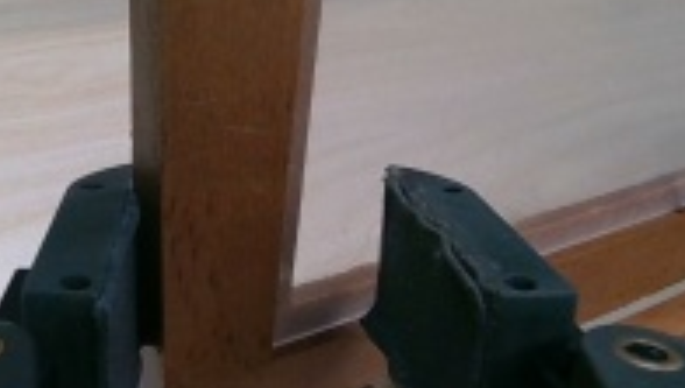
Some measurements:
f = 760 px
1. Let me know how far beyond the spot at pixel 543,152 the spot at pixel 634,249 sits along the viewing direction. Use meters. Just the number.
0.030
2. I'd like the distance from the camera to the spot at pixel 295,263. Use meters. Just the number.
0.095
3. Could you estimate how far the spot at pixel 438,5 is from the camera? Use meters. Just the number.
0.092
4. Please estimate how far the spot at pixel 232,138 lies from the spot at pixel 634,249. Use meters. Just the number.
0.102
